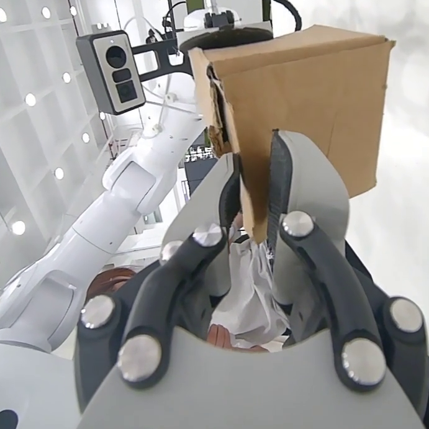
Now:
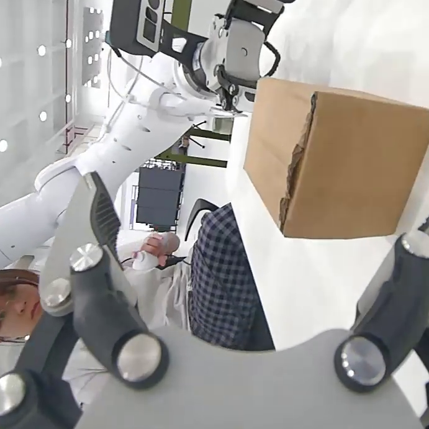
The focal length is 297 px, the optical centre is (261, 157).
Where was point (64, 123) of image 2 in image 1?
[105, 139]
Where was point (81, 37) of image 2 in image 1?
hidden
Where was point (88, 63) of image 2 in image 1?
hidden
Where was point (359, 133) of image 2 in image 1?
moved
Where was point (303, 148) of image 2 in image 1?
moved
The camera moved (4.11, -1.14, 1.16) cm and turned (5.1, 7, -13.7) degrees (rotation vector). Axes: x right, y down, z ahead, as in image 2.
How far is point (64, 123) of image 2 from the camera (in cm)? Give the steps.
Same point in image 1: (105, 139)
Lens distortion: small
With the camera's turn undone = (105, 139) rotated by (-5.1, -7, 13.7) degrees = (63, 121)
Disparity in y = 121 - 123 = -2 px, too small to triangulate
Depth by eye ~ 677.1 cm
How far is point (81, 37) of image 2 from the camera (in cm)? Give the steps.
Same point in image 1: hidden, so can't triangulate
Depth by eye ~ 654.3 cm
